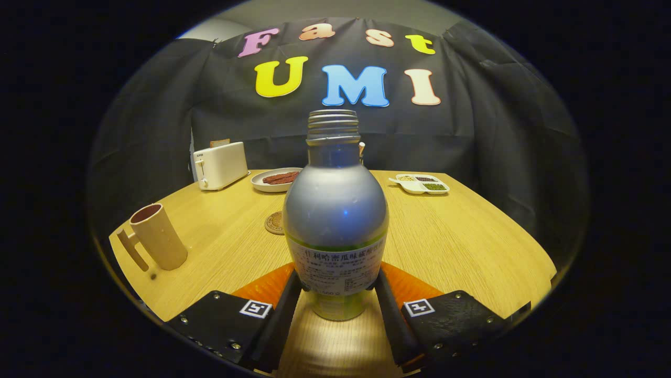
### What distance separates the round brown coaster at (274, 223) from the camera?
31.8 centimetres

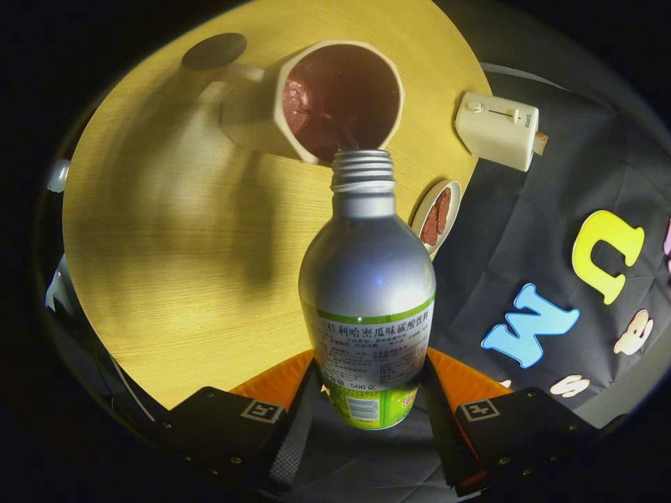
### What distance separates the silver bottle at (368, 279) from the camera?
8.1 centimetres

